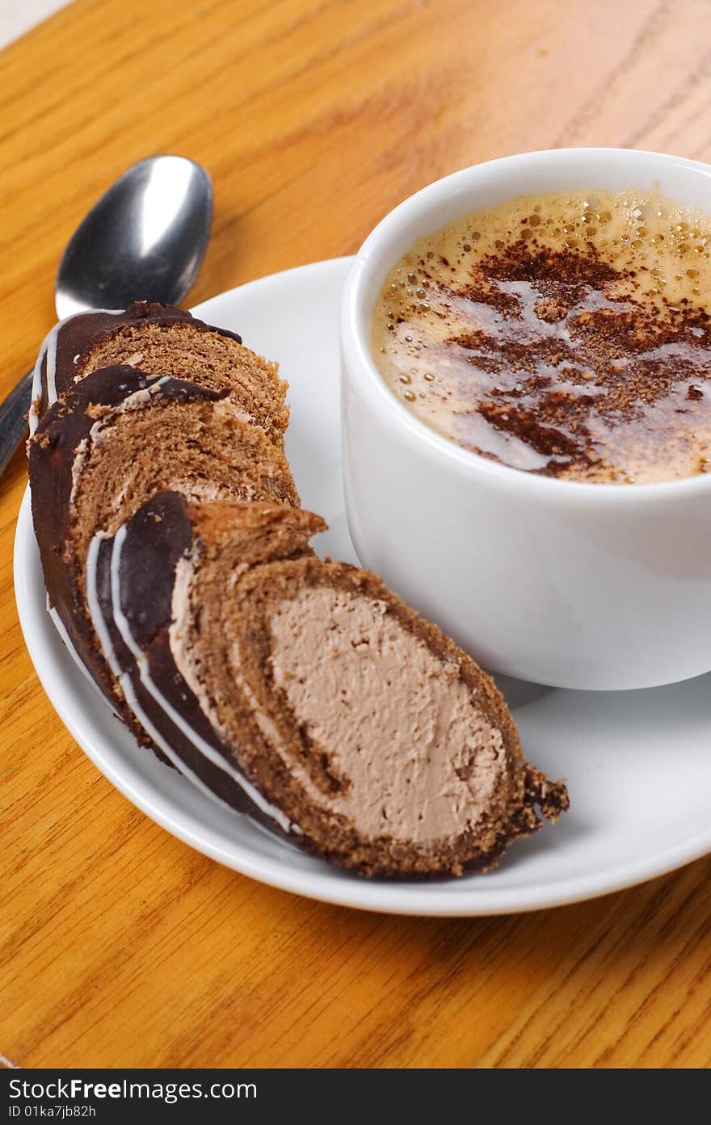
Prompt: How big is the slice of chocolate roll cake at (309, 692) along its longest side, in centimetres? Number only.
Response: 6.9

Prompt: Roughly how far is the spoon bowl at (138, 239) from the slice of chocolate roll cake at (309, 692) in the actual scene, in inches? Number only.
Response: 5.6

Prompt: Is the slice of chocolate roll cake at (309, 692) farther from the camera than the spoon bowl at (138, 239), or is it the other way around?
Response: spoon bowl

